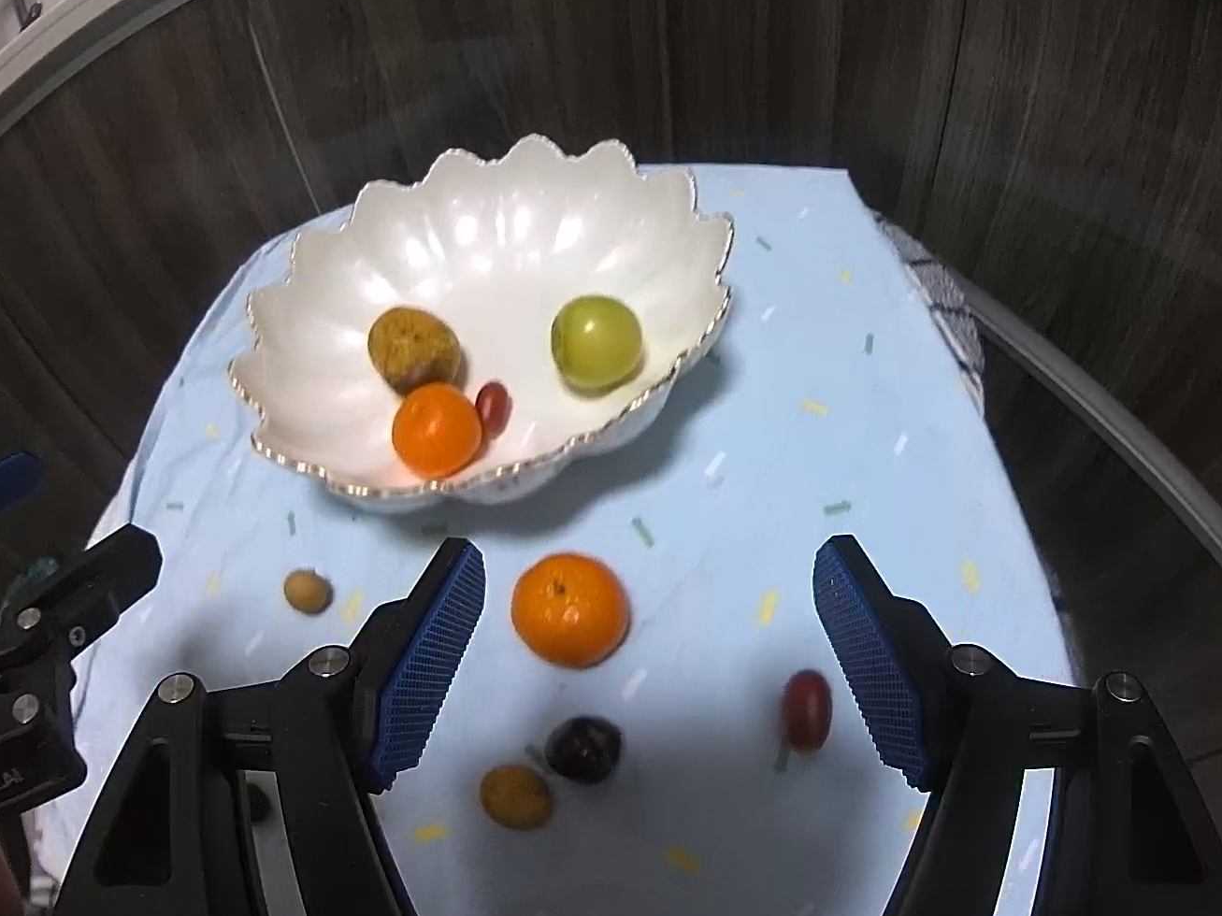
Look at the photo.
Operator: Someone told to hand over the right one of the dark plum seen at (x=583, y=751) and the small tan fruit seen at (x=307, y=592), as seen in this photo, gives the dark plum seen at (x=583, y=751). Was that wrong?
Robot: no
Operator: If a sorter got both items wrong, which would it have put in the 'large' bin: the yellow-brown fruit seen at (x=517, y=798) or the green apple seen at (x=595, y=340)?
Robot: the yellow-brown fruit
